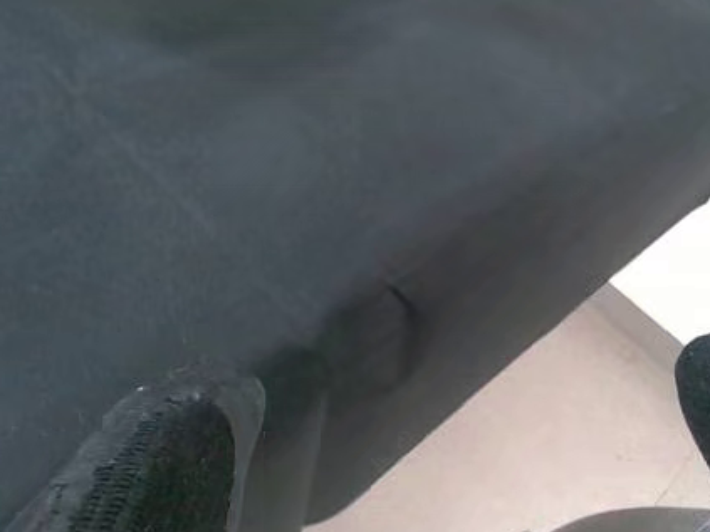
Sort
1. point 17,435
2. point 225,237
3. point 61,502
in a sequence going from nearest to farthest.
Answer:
1. point 61,502
2. point 17,435
3. point 225,237

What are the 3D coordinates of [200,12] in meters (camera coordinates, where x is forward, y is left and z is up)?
(0.170, 0.036, 0.060)

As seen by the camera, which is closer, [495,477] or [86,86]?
[86,86]

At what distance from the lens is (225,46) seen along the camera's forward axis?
0.166 meters

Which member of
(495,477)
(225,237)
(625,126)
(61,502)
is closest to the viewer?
(61,502)

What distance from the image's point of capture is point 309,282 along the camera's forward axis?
137 mm

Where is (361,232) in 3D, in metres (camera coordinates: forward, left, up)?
(0.145, -0.001, 0.007)

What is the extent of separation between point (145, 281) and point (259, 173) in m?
0.034

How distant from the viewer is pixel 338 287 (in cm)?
13.8

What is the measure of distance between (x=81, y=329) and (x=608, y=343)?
3.090 feet

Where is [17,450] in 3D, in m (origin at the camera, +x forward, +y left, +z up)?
(0.109, 0.051, -0.028)

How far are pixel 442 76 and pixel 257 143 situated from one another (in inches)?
2.08

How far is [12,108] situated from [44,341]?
0.175 ft

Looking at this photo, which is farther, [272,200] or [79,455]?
[272,200]

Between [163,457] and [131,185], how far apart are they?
79 millimetres

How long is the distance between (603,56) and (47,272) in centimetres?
15.3

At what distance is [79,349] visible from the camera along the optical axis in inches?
4.75

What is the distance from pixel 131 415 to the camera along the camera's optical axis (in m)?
0.080

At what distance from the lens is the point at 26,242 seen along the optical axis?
0.428ft

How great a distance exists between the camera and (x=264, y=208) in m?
0.144

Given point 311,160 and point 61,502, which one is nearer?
point 61,502

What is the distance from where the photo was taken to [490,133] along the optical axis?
16.6 cm

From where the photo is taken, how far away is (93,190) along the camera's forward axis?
0.139 meters
